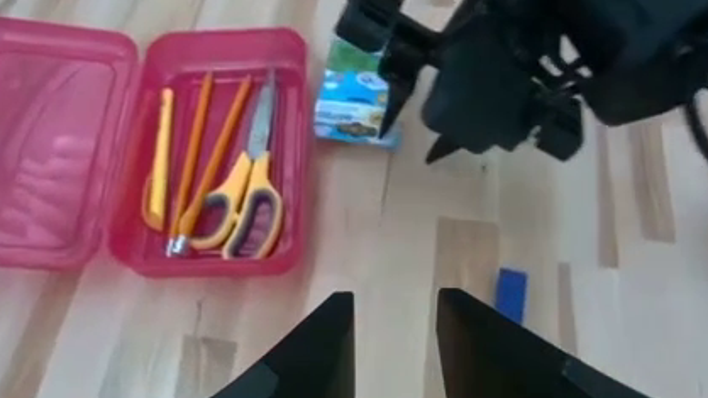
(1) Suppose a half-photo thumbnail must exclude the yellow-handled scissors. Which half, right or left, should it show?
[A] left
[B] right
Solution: B
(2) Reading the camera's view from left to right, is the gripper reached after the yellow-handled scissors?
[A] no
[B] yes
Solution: B
